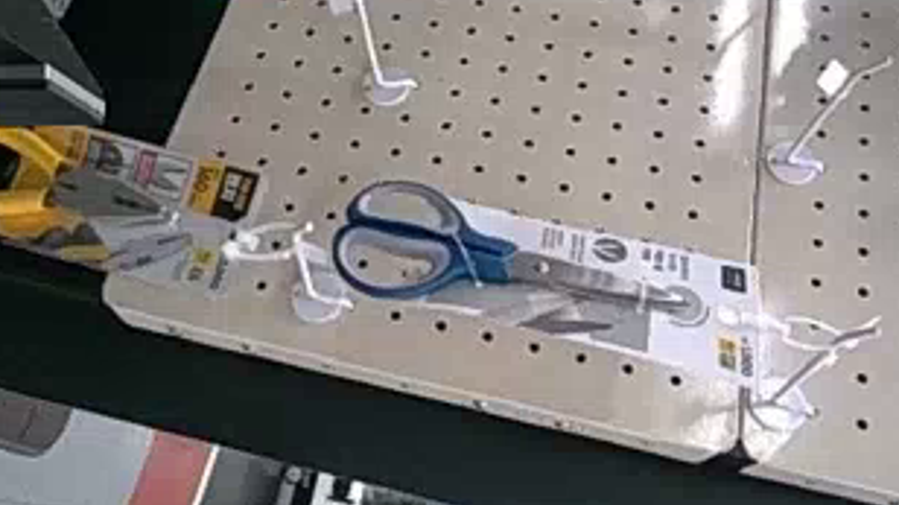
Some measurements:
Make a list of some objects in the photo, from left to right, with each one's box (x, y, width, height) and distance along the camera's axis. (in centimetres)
white metal hook: [292, 222, 61, 87]; 32.2 cm
blue-handled scissors: [333, 181, 353, 128]; 30.6 cm
white metal hook: [747, 318, 134, 114]; 30.9 cm
white metal hook: [765, 55, 128, 129]; 42.5 cm

